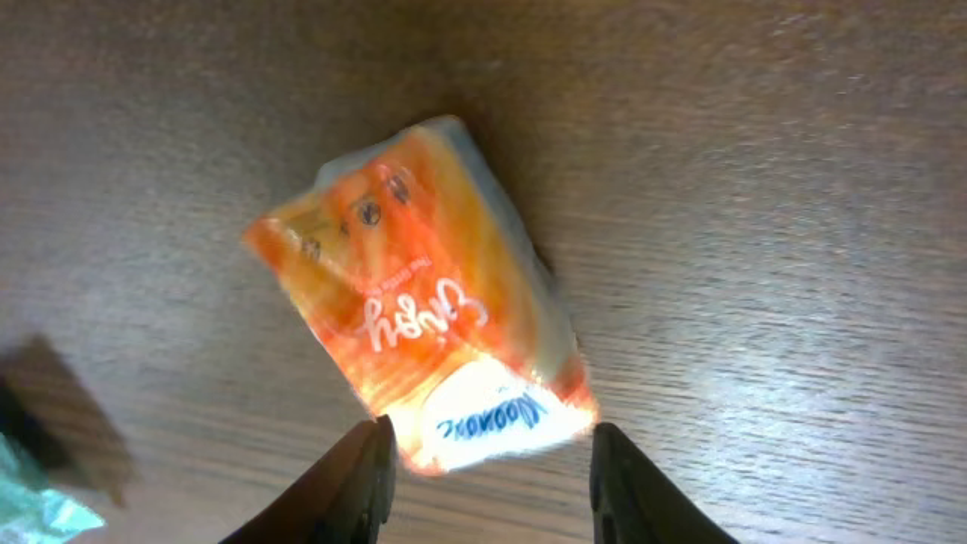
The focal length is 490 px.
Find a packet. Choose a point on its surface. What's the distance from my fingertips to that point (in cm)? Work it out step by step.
Where the fingertips would meet: pixel (478, 450), depth ≈ 9.5 cm
Packet: pixel (398, 250), depth ≈ 10.2 cm
Forward = object depth − fingertip depth = 10.2 − 9.5 = 0.7 cm
Right of the fingertips ≈ -1.7 cm
Down from the fingertips ≈ -3.9 cm
Straight-line distance = √(forward² + right² + down²) = √(0.7² + (-1.7)² + (-3.9)²) = 4.3 cm
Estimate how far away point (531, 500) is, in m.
0.16
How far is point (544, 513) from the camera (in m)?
0.16
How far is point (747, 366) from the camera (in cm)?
12.7
